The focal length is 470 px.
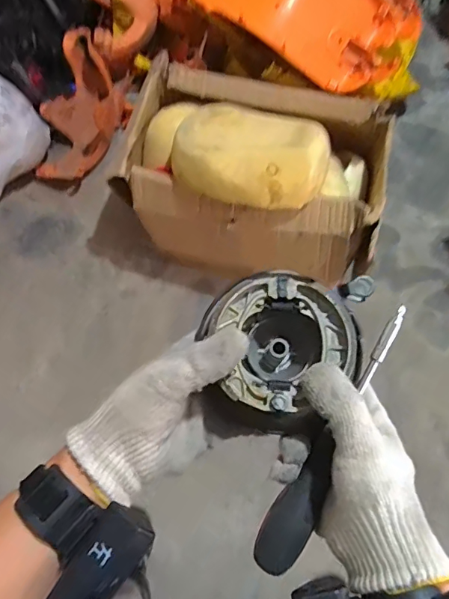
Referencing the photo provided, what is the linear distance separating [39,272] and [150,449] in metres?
1.287

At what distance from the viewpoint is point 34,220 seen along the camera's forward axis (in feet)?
5.190

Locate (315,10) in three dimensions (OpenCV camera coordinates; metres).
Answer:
(0.250, -0.794, 1.280)

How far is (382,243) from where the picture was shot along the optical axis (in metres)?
1.525

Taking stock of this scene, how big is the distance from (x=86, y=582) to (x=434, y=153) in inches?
69.98

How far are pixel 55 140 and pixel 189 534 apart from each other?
1.408m

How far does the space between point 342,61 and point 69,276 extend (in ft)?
3.392

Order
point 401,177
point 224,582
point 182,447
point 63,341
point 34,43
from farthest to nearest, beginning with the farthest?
point 34,43 → point 401,177 → point 63,341 → point 224,582 → point 182,447

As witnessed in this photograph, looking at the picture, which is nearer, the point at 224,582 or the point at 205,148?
the point at 205,148

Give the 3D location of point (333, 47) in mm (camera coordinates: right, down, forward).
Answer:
(309, -715, 1324)

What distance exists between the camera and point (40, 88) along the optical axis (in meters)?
1.675

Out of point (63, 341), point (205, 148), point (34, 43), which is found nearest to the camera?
point (205, 148)

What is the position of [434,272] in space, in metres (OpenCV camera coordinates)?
(0.640, -0.083, 1.422)

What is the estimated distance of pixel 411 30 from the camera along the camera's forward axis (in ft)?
4.474

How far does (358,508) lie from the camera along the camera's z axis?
301 millimetres

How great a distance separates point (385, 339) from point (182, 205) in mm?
871

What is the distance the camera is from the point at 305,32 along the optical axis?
130.8 cm

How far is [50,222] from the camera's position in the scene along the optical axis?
1.577 m

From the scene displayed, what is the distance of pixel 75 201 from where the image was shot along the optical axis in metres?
1.611

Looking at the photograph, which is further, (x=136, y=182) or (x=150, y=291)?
(x=150, y=291)

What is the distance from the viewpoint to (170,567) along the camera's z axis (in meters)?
1.232

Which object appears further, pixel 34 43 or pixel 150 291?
pixel 34 43

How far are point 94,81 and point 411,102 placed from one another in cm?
112.7
